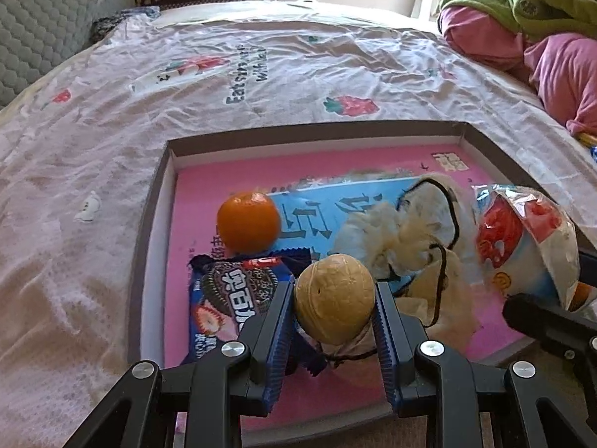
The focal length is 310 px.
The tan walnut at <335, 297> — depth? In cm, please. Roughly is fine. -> 10cm
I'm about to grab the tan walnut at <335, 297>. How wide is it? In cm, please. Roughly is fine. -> 3cm
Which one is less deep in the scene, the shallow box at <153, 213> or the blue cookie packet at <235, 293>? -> The blue cookie packet
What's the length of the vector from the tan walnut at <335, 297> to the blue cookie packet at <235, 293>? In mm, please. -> 60mm
